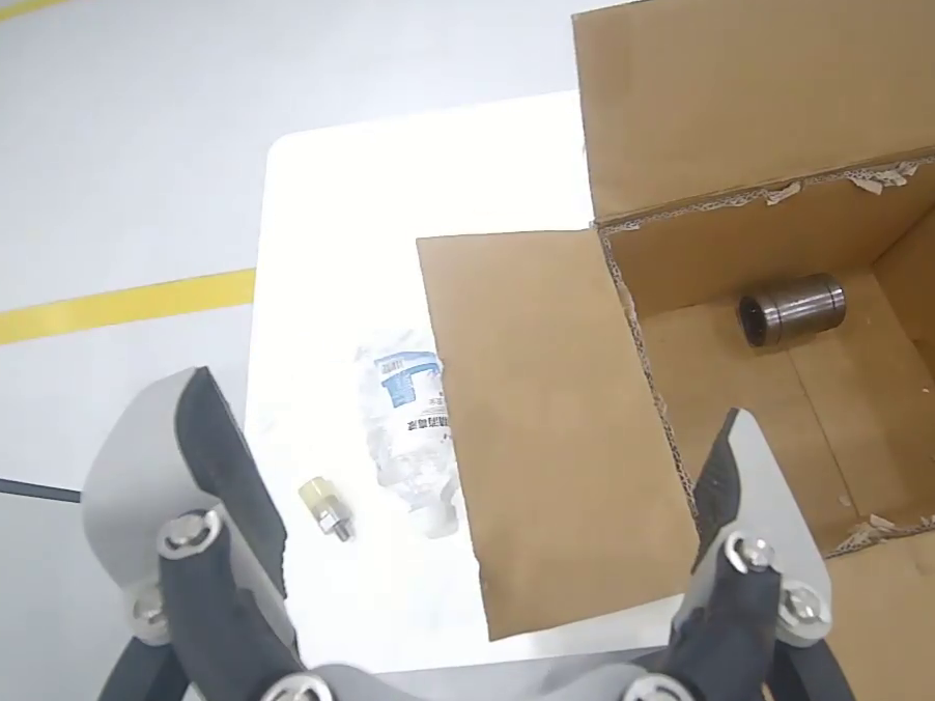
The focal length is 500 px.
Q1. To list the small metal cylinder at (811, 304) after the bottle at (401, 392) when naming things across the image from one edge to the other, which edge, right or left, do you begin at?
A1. Left.

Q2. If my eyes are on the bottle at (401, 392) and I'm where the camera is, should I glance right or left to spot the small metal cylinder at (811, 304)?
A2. Right.

